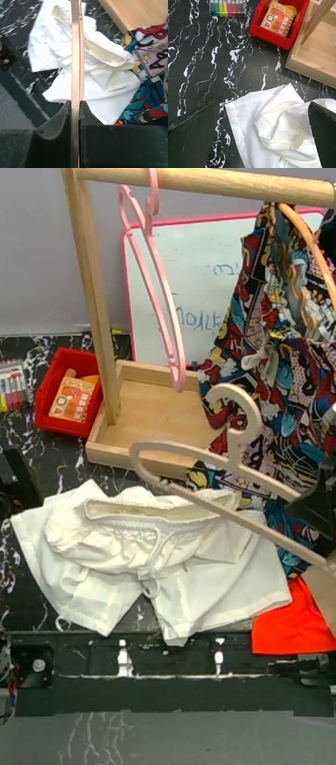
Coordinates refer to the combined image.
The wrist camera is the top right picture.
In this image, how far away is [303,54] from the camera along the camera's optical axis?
0.44 m

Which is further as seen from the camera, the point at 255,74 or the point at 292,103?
the point at 255,74

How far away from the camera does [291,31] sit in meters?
0.41

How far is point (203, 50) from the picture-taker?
1.362 ft

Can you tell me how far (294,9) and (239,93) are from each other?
0.32m

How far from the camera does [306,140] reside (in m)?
0.29

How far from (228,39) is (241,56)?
65 mm

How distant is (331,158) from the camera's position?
3.60 inches

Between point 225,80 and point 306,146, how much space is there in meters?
0.24

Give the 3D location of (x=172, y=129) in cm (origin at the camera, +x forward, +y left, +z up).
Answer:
(8.1, 4.1, -2.3)

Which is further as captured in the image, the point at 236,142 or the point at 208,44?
the point at 208,44

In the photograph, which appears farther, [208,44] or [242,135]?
[208,44]

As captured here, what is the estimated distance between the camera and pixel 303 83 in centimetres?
41.5

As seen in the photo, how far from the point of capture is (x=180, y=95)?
372 millimetres

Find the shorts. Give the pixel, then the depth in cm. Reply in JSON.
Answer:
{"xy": [276, 126], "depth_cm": 31.4}

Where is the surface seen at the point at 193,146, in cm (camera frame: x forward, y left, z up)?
(9.9, 3.7, -4.0)

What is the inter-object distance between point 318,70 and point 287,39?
0.12m

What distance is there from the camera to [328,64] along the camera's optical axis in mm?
438
